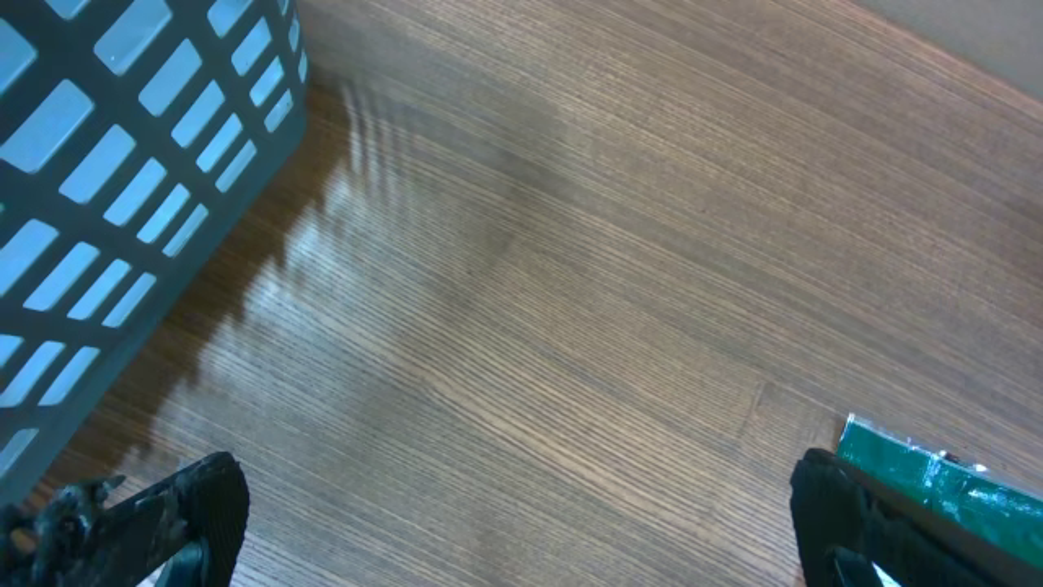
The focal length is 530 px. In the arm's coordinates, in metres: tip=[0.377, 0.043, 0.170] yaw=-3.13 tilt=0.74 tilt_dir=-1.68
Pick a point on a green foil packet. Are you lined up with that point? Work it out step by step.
Green foil packet: pixel (954, 491)
Where the gripper would land, going straight down: (481, 459)
Error right in the image: about 0.260 m
Error up in the image: about -0.017 m
Image right, in the arm's axes = (cos(yaw), sin(yaw)) = (cos(-3.13), sin(-3.13)) = (-1.000, -0.012)
Image up, in the arm's axes = (-sin(yaw), cos(yaw)) = (0.012, -1.000)
Move = error right * image right + error up * image up = 0.260 * (-1.000, -0.012) + (-0.017) * (0.012, -1.000) = (-0.260, 0.014) m
Goal = tip + move = (0.377, 0.043) + (-0.260, 0.014) = (0.117, 0.057) m
Length of the move = sqrt((-0.260)^2 + 0.014^2) = 0.260 m
Lined up (within 0.02 m)? 0.260 >= 0.02, so no
